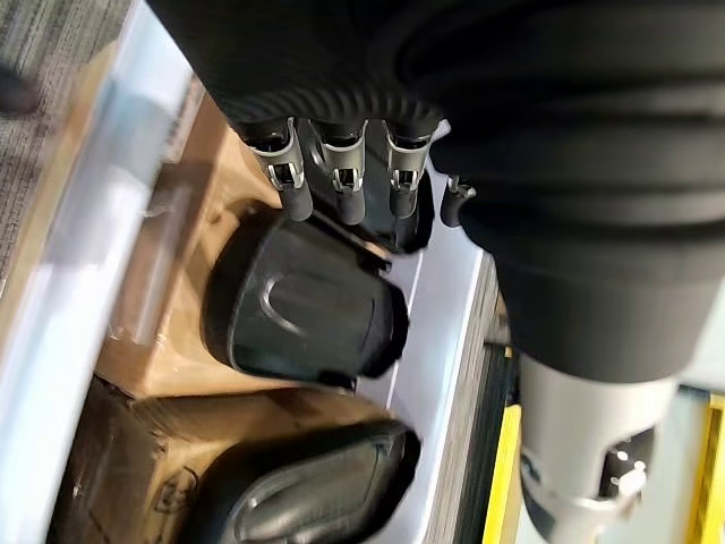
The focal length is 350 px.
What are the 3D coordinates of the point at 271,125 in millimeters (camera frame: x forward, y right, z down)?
(105, -29, -49)

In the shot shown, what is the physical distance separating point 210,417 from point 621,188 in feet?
0.83

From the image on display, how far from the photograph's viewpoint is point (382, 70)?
2.58 inches

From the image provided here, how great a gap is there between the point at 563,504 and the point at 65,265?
0.21 meters

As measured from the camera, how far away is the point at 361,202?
17.3 cm

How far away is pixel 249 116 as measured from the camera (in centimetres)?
9.3

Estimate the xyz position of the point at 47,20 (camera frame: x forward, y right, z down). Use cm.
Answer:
(56.9, -53.2, -44.7)

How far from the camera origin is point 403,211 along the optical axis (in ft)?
0.59

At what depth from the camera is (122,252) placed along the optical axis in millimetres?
179

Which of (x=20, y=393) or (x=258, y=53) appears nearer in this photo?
(x=258, y=53)

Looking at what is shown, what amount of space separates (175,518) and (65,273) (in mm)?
150

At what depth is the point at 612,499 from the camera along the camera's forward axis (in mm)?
66

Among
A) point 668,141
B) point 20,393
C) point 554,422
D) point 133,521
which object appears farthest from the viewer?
point 133,521

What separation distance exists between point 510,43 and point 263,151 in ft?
0.31

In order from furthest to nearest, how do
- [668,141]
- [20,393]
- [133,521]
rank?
[133,521] → [20,393] → [668,141]

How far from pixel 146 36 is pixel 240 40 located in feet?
0.51

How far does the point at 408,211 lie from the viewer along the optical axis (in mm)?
179

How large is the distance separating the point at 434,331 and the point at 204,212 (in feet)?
0.97

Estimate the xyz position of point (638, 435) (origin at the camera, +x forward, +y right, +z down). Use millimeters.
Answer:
(61, 46, 25)

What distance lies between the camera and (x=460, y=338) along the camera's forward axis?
0.42 m

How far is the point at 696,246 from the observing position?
47 millimetres

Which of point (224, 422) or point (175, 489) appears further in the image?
point (224, 422)
